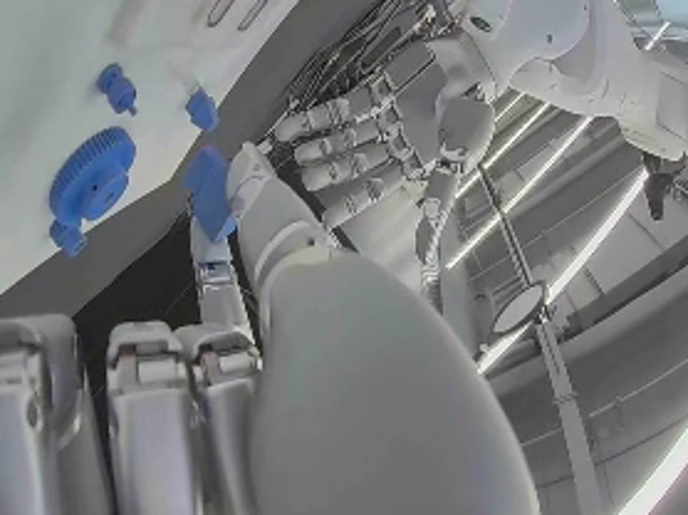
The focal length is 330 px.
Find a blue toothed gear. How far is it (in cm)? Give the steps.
Location: (92, 177)
Edge pixels: (56, 216), (132, 141)
Apparent span = sqrt((132 - 56)^2 + (216 - 141)^2) = 107 px
True span: about 5.8 cm
Distance from the camera = focal length * true span / apparent span = 330 * 5.8 / 107 = 17.9 cm
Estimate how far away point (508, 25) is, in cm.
18.2
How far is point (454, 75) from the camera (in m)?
0.236
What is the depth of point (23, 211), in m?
0.143
